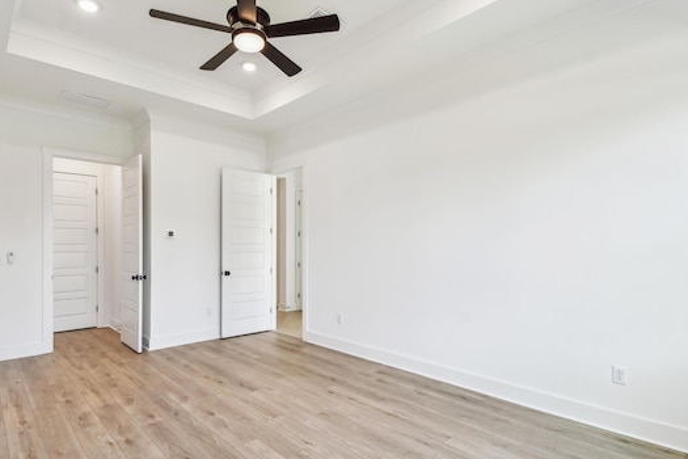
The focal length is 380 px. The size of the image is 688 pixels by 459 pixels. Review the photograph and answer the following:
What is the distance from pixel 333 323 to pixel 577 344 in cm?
258

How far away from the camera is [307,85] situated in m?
4.15

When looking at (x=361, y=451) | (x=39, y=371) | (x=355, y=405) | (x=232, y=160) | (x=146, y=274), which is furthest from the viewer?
(x=232, y=160)

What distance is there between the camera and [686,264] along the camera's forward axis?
254cm

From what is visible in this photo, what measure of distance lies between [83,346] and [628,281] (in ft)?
18.6

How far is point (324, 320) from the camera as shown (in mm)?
4755

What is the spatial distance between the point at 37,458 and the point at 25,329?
104 inches

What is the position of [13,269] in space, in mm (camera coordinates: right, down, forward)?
(-3753, 454, 3996)

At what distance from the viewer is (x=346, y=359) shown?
4.21 metres

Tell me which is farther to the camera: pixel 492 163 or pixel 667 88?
pixel 492 163

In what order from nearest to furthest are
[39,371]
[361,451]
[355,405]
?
[361,451] < [355,405] < [39,371]

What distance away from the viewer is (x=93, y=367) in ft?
12.2

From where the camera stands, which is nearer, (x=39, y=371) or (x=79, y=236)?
(x=39, y=371)

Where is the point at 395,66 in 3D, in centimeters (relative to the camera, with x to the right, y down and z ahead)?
(45, -149, 358)

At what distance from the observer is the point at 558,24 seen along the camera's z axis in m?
3.01

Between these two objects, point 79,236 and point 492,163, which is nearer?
point 492,163

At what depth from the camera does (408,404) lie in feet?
10.0

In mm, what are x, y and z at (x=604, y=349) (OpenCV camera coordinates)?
(1831, 854, 2775)

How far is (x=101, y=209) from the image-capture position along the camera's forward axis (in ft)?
18.7

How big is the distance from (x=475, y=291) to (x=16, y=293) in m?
4.92

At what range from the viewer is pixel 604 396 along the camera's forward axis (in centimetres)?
276

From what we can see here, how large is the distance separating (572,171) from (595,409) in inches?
68.0

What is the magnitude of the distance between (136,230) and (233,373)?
219 cm
